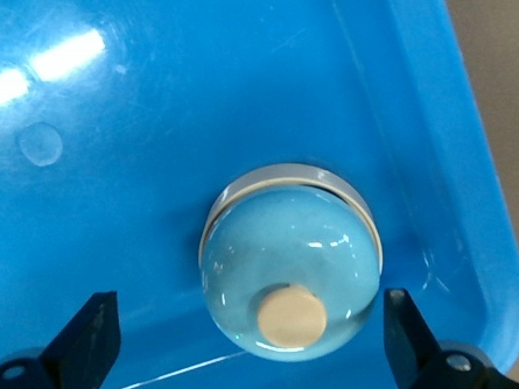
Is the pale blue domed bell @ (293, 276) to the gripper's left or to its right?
Right.

